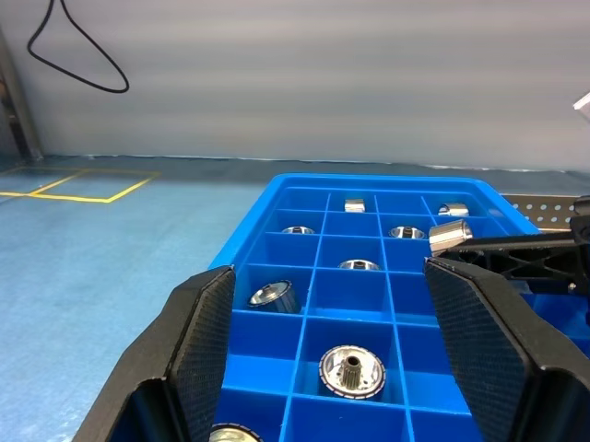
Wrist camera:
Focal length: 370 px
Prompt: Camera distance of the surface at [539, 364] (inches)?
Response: 2.4

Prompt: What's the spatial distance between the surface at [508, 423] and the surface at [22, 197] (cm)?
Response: 65.5

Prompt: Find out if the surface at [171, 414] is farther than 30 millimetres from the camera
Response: Yes.

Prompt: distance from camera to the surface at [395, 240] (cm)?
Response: 30.1

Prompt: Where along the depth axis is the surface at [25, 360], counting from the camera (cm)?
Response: 23.9

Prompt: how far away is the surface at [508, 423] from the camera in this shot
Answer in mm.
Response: 66

